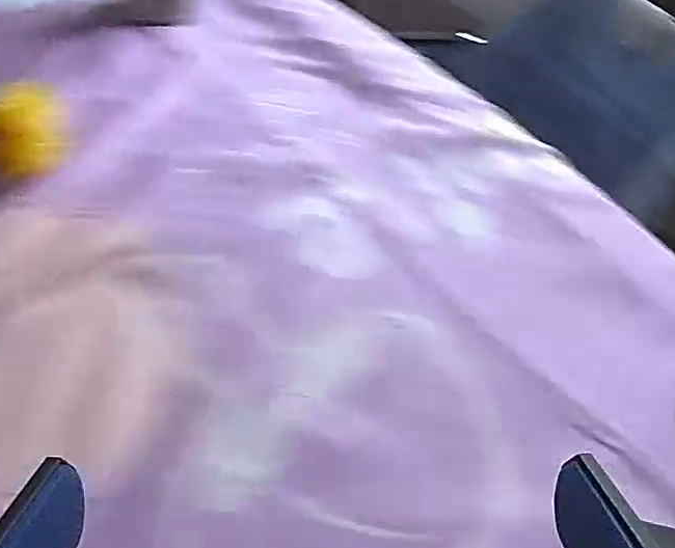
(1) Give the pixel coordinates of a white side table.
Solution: There isn't a white side table in this view.
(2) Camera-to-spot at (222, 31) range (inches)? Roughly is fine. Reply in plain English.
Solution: The image puts the spot at (222, 31) at a depth of 19 inches.
